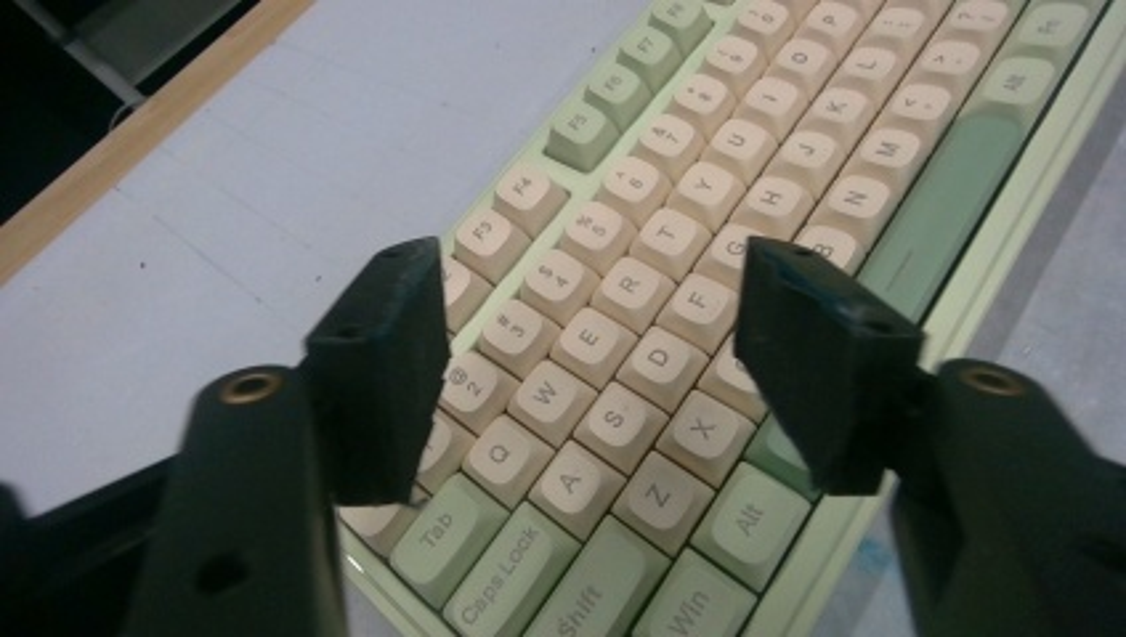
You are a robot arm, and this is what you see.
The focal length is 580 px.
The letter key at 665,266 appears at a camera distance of 6.3 inches.
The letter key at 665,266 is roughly 0.7 inches across.
